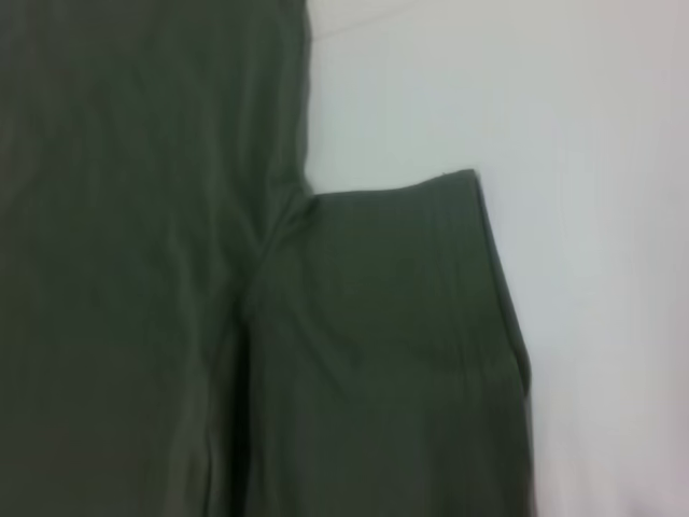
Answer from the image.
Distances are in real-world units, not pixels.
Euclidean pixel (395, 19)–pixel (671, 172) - 6.4 inches
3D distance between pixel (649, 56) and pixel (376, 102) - 5.0 inches
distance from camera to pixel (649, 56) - 11.2 inches
